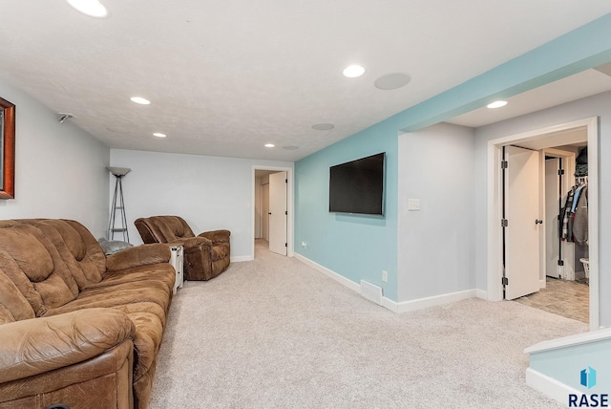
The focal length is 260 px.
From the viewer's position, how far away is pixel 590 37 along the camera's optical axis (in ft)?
4.44

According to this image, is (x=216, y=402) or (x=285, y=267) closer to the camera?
(x=216, y=402)

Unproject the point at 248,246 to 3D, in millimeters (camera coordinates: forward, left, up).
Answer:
(5258, 1141, -834)

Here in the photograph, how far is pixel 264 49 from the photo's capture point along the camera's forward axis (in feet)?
5.18

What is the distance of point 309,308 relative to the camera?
9.34ft

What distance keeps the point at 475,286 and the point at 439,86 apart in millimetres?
2463

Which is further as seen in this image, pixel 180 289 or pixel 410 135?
pixel 180 289

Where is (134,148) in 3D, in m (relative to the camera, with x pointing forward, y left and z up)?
(4.37, 2.86, 0.93)

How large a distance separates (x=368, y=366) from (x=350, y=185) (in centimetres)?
218

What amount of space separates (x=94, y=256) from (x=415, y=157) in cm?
333

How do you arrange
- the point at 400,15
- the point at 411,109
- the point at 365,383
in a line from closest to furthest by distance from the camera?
the point at 400,15
the point at 365,383
the point at 411,109

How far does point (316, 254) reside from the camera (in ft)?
15.0

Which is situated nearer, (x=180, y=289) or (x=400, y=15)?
(x=400, y=15)

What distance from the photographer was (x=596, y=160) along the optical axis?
6.96ft

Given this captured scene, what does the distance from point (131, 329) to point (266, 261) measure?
4.00 meters

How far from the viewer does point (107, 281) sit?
220 centimetres

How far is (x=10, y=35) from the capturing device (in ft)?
4.79

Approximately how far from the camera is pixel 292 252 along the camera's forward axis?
5.60 metres

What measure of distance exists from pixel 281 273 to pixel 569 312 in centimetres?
348

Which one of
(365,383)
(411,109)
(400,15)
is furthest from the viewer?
(411,109)

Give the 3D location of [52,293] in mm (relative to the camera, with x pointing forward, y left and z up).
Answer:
(1649, 1597, -563)

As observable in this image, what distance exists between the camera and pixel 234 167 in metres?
5.14

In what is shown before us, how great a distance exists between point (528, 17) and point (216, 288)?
3791 mm
